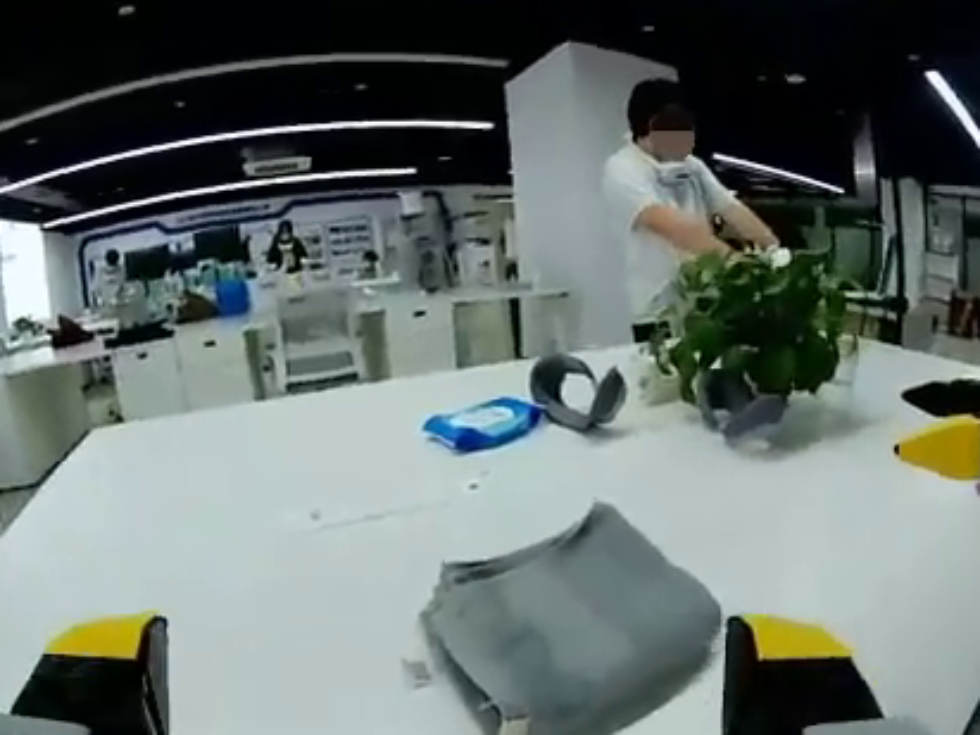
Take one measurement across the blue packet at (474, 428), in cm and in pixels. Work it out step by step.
Actual size: about 18.3 cm
Edges: (435, 439), (541, 411)
Size in pixels = sqrt((541 - 435)^2 + (439 - 411)^2) = 110 px
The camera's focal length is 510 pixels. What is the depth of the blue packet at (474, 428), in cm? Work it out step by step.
Depth = focal length * actual size / size in pixels = 510 * 18.3 / 110 = 84.8 cm
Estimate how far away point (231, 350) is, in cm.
254.7
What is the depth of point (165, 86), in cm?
321.4
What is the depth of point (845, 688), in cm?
6.0
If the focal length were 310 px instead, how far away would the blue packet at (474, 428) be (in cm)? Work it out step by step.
Depth = focal length * actual size / size in pixels = 310 * 18.3 / 110 = 51.6 cm
